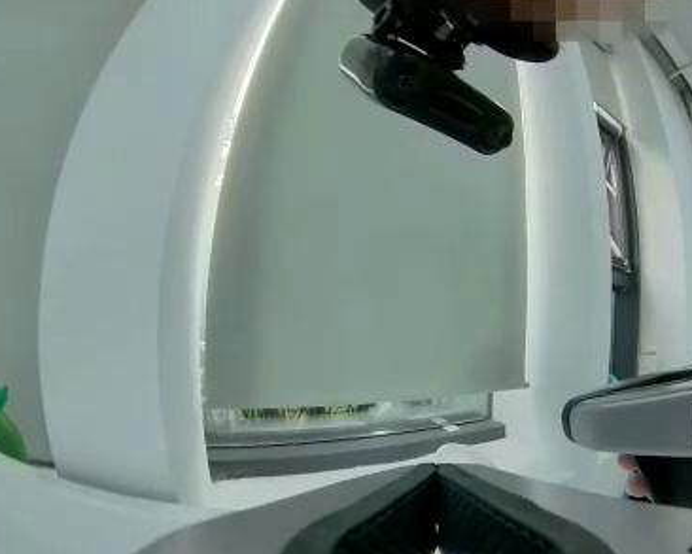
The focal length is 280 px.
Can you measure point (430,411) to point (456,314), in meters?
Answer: 0.408 meters
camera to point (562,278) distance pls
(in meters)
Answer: 0.552 meters
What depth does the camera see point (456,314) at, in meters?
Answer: 0.597 meters
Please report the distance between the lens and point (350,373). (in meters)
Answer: 0.536 meters
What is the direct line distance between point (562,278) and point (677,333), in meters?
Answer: 0.812 meters
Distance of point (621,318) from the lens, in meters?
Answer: 0.883 meters
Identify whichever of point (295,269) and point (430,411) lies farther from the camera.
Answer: Point (430,411)
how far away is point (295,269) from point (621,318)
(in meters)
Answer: 1.346 meters
